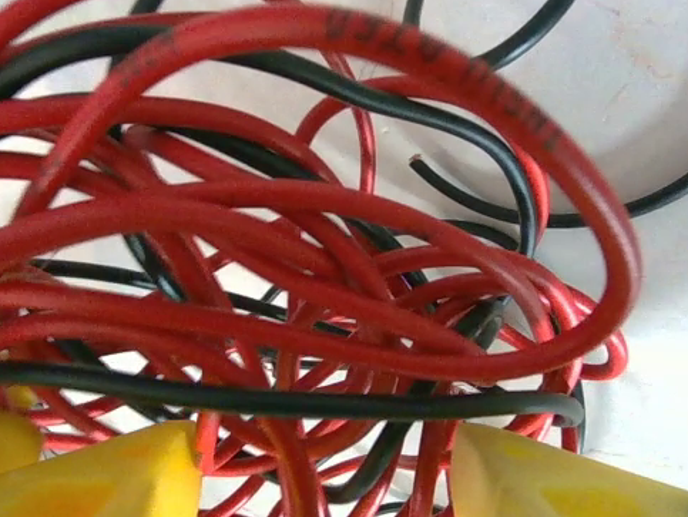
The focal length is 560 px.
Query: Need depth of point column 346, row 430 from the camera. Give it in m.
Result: Roughly 0.09 meters.
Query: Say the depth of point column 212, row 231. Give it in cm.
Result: Roughly 7 centimeters.
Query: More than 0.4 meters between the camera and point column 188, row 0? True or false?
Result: False.
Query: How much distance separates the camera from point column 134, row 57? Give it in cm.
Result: Roughly 6 centimeters.
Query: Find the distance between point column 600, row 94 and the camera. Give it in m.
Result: Roughly 0.11 meters.
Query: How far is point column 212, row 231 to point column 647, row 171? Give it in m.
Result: Roughly 0.09 meters.
